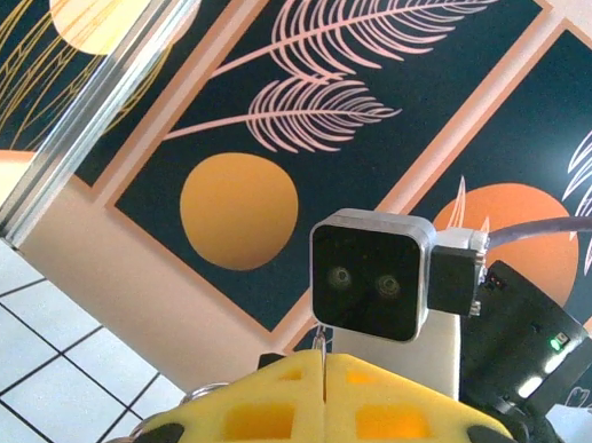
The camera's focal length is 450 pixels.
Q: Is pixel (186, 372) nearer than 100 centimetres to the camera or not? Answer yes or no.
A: Yes
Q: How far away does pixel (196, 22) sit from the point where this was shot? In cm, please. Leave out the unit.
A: 65.1
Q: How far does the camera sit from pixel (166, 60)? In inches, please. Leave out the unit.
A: 26.1
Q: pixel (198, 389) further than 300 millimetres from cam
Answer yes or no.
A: Yes
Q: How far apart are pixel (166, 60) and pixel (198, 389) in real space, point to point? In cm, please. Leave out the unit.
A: 48.8
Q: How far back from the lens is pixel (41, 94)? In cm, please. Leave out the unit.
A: 57.5
